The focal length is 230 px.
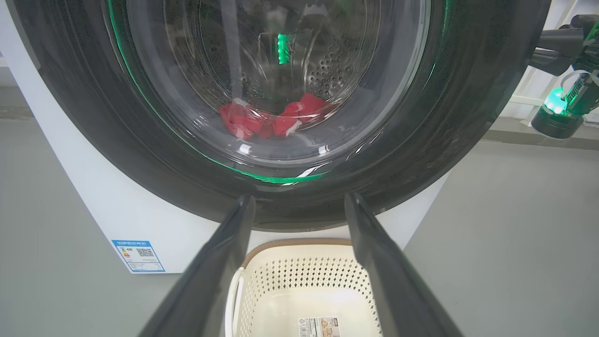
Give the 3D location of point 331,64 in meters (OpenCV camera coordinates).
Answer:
(0.046, -0.171, 0.329)

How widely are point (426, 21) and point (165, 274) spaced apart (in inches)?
25.26

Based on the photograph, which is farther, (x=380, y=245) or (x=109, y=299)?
(x=109, y=299)

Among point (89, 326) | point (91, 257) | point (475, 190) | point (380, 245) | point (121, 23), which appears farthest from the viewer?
point (475, 190)

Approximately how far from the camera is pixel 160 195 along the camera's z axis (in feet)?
1.029

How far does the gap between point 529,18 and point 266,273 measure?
20.34 inches

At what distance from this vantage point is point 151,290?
0.473 m

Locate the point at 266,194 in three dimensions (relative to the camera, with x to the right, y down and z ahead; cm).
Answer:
(-4.8, 1.9, 32.9)

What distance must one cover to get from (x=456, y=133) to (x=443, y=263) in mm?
479

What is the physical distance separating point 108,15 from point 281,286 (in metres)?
0.509

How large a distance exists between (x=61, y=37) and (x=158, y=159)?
0.481ft

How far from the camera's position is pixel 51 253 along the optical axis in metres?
0.514

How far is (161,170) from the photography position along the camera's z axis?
0.953 feet

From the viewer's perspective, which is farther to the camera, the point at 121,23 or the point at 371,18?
the point at 371,18

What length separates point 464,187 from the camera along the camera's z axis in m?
0.913

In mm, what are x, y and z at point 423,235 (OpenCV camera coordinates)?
(375, 163, 683)

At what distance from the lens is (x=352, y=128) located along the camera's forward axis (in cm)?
33.2

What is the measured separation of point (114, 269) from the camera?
50.0 centimetres

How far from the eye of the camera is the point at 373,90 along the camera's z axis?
0.313 metres

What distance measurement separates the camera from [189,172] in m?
0.302

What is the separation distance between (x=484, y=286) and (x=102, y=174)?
2.756 feet

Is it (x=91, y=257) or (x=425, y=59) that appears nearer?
(x=425, y=59)

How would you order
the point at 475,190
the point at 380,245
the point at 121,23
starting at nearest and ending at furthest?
the point at 380,245, the point at 121,23, the point at 475,190
